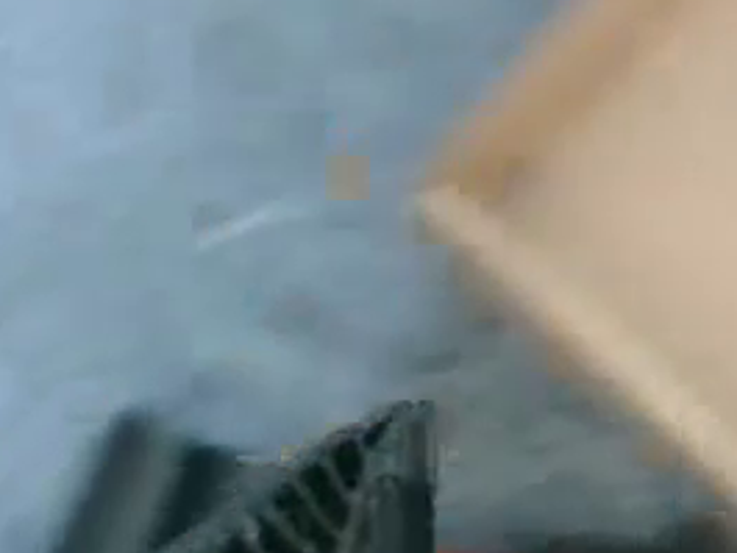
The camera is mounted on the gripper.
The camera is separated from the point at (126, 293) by 25.4 cm.
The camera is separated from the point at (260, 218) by 25.3 cm.
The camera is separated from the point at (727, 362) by 23.4 cm.
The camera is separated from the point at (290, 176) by 25.4 cm.
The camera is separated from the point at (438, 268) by 24.7 cm.
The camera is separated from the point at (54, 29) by 26.6 cm.
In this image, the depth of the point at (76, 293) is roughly 25.5 cm.
